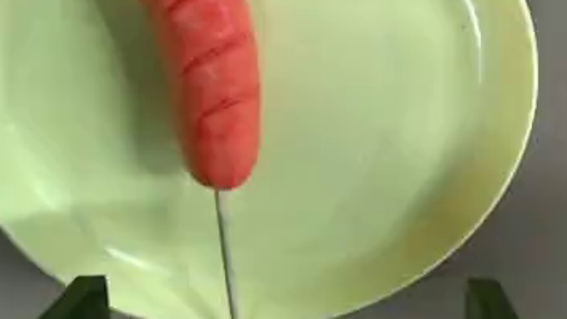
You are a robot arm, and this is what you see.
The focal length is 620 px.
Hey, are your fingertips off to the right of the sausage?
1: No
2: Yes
2

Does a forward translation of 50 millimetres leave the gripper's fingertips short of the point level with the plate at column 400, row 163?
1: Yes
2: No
1

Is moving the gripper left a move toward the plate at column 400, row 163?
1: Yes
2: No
2

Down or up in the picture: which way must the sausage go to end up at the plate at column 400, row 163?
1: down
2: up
1

